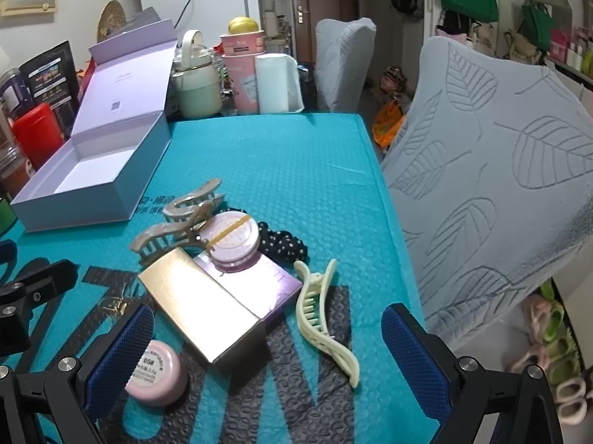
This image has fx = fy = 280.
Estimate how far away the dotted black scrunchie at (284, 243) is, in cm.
24.7
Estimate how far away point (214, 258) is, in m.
0.23
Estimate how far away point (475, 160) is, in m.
0.26
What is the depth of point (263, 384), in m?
0.17
